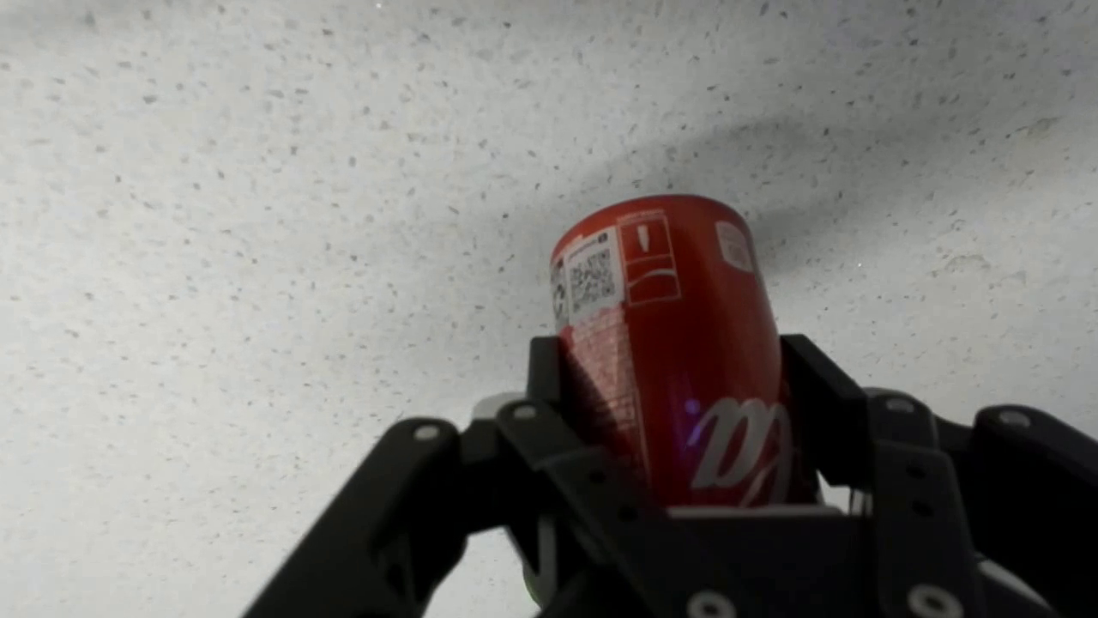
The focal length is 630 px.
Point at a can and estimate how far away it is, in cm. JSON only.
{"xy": [685, 317], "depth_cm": 14.1}
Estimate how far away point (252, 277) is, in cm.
21.5
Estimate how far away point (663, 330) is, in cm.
14.0
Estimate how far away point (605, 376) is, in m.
0.14
